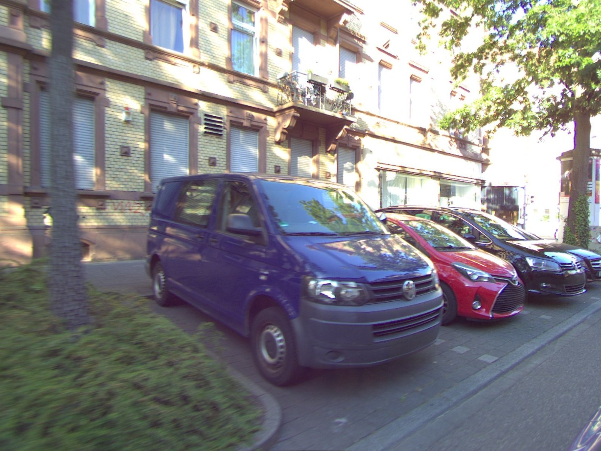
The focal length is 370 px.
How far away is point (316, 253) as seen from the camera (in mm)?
3062

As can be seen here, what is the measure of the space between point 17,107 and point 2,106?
245 millimetres

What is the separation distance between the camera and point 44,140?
844 centimetres

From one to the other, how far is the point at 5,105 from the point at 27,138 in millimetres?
688

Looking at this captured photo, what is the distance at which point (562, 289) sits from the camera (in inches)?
239

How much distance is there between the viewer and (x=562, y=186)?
15.2 meters

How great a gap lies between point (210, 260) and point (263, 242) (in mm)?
1054

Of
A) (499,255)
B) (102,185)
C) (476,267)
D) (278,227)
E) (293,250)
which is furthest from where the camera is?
(102,185)

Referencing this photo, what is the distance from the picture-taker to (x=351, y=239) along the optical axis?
345 centimetres

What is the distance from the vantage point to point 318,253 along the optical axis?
311 cm

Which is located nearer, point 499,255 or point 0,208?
point 499,255

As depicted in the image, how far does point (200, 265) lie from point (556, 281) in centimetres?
589

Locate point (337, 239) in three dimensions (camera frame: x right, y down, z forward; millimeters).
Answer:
(338, 121, 3370)

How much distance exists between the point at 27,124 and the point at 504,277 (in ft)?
31.2

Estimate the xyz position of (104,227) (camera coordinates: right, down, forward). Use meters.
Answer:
(-4.64, 0.05, 9.03)

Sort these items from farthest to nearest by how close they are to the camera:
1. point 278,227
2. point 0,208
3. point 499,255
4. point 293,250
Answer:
point 0,208 > point 499,255 > point 278,227 > point 293,250

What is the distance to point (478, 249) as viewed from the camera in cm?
568

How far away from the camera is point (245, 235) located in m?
3.76

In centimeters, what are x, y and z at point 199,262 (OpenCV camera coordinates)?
(-120, 43, 450)

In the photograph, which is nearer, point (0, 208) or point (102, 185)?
point (0, 208)

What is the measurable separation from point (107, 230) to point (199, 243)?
5662 mm

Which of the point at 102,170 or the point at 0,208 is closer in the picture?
the point at 0,208

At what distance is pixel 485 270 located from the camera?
5063 mm
